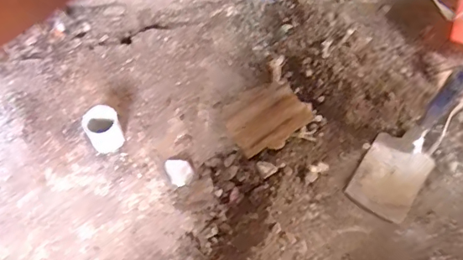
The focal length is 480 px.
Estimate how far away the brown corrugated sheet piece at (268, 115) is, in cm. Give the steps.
Endpoints: (240, 150), (309, 103)
Physical size ≈ 25.1 cm
Size in pixels = √((309 - 240)² + (150 - 103)²) = 83 px
Depth = focal length × physical size / size in pixels = 480 × 25.1 / 83 = 145.2 cm
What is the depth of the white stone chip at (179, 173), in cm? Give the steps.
Endpoints: (166, 172), (194, 172)
Physical size ≈ 8.5 cm
Size in pixels = 194 - 166 = 28 px
Depth = focal length × physical size / size in pixels = 480 × 8.5 / 28 = 145.7 cm
